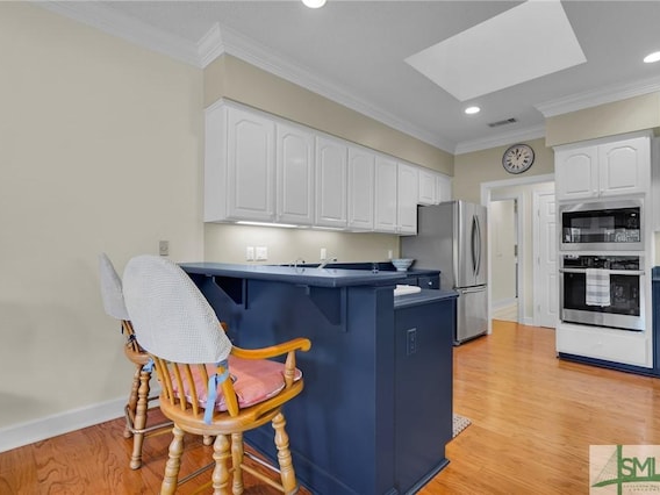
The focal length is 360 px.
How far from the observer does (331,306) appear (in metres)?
1.54

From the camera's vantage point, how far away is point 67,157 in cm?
235

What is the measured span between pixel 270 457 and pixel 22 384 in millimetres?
1570

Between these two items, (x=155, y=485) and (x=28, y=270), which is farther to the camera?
(x=28, y=270)

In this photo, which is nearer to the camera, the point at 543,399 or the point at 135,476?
the point at 135,476

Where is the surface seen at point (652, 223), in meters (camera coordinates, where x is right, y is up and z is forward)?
(3.06, 0.23, 3.34)

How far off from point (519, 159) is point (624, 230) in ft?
5.52

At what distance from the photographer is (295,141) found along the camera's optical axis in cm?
320

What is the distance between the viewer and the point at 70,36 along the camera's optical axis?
237cm

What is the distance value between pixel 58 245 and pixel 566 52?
4.09m

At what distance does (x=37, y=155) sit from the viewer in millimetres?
2251

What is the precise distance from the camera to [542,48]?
294cm

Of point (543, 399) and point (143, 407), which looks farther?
point (543, 399)

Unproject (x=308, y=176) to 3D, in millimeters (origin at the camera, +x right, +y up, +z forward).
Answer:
(-194, 657, 3298)

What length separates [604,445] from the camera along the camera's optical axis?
2.10 meters

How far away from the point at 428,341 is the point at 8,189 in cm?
255

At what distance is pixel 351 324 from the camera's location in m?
1.54

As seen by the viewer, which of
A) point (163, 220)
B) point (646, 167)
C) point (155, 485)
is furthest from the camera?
point (646, 167)

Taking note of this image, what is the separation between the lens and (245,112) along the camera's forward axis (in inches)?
112

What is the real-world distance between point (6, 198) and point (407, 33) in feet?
9.35

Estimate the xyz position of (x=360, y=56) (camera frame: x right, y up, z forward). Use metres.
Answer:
(0.26, 1.60, 2.99)

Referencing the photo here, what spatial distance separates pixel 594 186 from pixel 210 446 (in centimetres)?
409

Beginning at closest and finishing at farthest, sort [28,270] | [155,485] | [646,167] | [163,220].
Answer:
[155,485]
[28,270]
[163,220]
[646,167]
